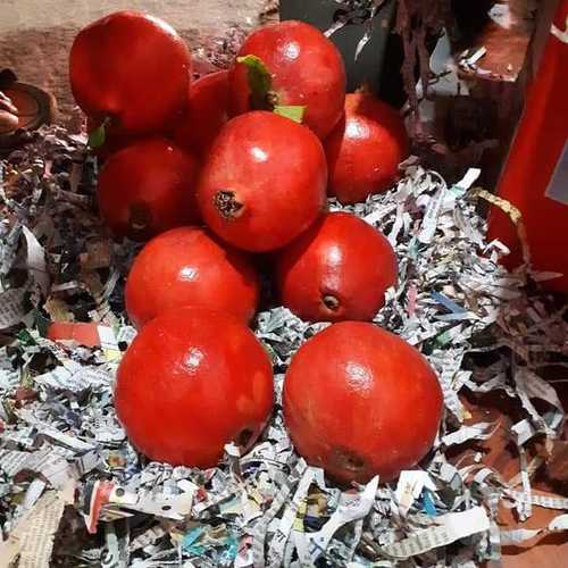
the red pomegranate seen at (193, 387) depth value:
68.0 cm
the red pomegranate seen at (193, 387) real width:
9.0 cm
